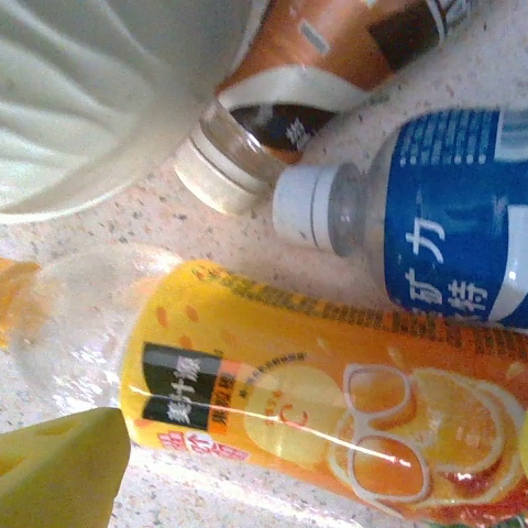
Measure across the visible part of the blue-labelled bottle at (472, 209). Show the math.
True size: about 5.6 cm
Endpoints: (467, 317), (477, 109)
Size in pixels = sqrt((477 - 467)^2 + (317 - 109)^2) = 208 px
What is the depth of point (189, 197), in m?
0.178
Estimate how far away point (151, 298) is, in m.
0.122
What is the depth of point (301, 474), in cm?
11.4
